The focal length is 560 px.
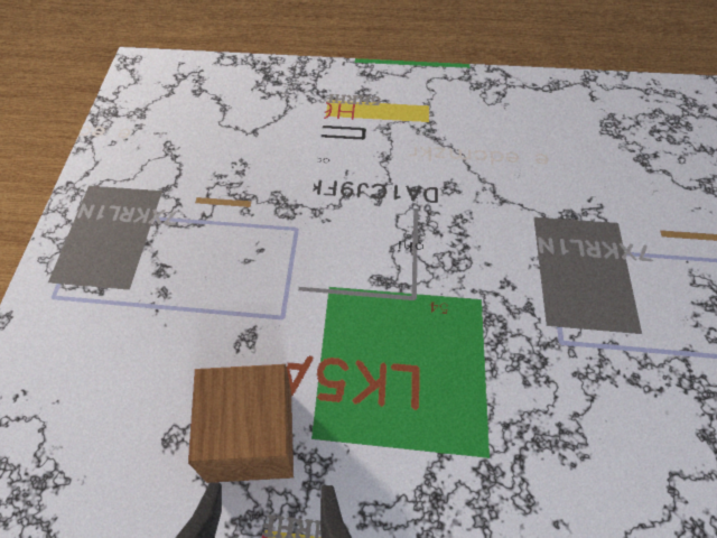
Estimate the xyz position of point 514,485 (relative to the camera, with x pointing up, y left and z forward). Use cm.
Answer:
(-11.7, -8.4, 30.9)

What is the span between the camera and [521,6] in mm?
1616

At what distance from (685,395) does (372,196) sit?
0.231 meters

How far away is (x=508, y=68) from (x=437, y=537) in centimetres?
37.9

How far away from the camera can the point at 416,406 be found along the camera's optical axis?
33.0cm

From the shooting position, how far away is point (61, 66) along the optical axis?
1.434 metres

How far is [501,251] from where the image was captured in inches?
15.36

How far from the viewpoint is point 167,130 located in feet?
1.447

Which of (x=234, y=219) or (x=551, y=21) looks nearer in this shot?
(x=234, y=219)

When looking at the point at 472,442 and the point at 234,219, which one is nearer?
the point at 472,442

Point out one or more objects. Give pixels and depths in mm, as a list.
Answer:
- block (241, 424): 271 mm

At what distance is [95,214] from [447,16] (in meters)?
1.433

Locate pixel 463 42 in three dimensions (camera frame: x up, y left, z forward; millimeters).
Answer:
(610, -279, 1525)

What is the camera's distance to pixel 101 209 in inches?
15.63

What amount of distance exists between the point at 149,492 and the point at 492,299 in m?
0.237

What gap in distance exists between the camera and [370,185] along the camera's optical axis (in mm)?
417

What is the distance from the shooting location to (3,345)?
337mm

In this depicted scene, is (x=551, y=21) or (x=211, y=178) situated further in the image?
(x=551, y=21)
